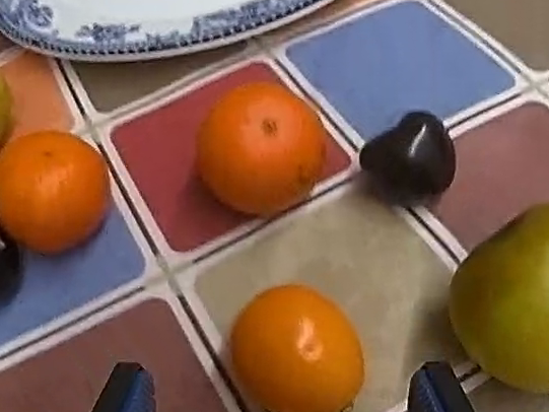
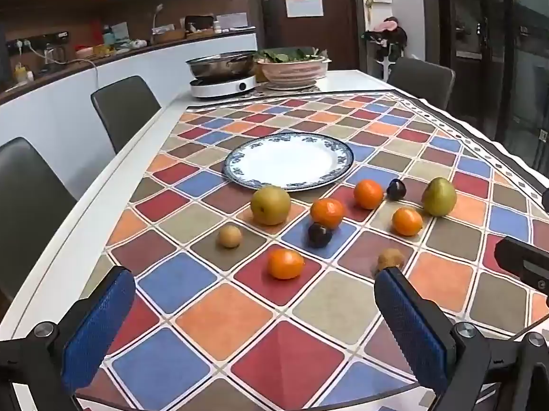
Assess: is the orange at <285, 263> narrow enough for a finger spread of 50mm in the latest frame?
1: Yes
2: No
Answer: 1
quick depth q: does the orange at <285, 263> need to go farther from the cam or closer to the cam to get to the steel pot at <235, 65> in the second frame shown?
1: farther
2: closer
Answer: 1
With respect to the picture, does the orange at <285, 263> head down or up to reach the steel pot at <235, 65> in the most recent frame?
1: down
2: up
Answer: 2
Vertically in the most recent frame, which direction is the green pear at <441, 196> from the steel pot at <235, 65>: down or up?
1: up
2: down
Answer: 2
